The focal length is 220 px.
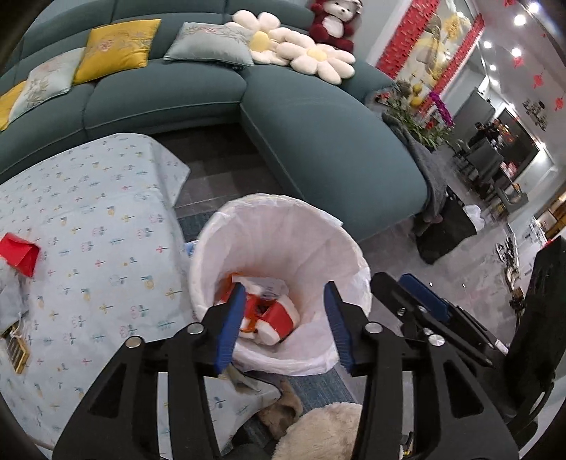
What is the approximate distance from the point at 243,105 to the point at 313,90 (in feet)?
1.09

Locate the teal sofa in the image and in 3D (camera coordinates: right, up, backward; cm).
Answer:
[318,142], at (10.4, 26.1, -60.5)

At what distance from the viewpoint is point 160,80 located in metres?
0.60

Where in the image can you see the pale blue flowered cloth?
[88,219]

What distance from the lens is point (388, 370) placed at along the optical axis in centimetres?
5.3

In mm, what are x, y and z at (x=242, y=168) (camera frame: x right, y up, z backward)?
(-203, 301, -1021)

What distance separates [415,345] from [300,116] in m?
0.73

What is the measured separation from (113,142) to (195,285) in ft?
1.21

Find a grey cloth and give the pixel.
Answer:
(9, 297)

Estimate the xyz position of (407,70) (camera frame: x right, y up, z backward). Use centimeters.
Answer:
(114.9, 148.0, -136.9)

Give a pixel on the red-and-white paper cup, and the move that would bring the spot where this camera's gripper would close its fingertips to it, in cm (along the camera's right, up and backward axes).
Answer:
(272, 318), offset (-2.0, -12.8, -24.6)

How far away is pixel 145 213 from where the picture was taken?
272mm

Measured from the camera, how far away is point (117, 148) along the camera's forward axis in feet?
1.04

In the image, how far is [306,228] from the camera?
0.37m

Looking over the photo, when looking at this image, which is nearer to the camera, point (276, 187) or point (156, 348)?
point (156, 348)

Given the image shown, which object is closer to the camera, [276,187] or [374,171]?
[374,171]

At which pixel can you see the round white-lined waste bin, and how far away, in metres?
(283, 219), 0.365 metres

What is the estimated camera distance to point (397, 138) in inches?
33.13

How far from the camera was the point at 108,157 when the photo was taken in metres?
0.30

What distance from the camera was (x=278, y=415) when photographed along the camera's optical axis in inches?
17.80

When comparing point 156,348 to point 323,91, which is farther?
point 323,91

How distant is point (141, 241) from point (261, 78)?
89.4 centimetres
